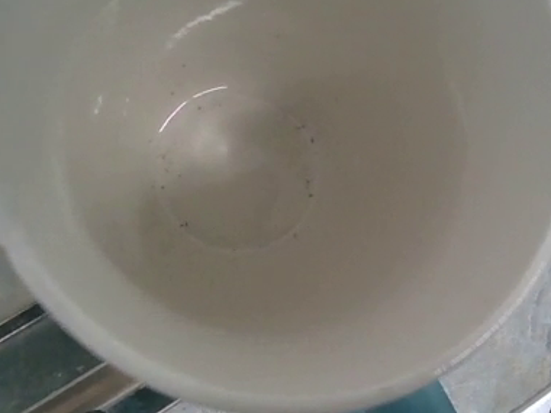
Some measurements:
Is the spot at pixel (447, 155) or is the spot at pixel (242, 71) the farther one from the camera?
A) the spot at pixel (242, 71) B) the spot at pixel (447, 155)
A) the spot at pixel (242, 71)
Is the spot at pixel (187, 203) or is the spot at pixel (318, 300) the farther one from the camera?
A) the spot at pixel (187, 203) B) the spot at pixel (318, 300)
A) the spot at pixel (187, 203)
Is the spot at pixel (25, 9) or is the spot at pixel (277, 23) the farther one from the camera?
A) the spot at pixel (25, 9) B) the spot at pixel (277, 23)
B) the spot at pixel (277, 23)
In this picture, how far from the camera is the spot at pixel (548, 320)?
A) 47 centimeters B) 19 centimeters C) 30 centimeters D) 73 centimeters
B) 19 centimeters
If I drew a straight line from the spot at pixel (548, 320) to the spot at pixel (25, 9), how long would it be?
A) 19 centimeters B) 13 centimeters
A) 19 centimeters
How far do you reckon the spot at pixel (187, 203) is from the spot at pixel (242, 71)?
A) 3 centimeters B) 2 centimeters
A) 3 centimeters
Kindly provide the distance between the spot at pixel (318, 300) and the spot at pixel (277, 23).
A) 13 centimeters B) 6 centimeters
B) 6 centimeters
